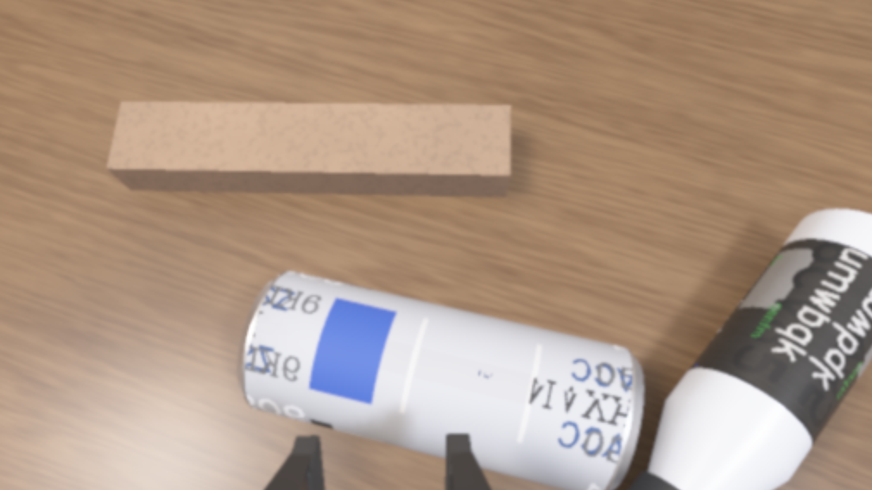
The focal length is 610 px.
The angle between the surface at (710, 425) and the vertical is 54 degrees.
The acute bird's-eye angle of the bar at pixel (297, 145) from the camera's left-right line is 2 degrees.
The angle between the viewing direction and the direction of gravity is 22 degrees.
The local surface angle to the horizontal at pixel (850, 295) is 1 degree.
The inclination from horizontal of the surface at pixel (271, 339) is 9 degrees.
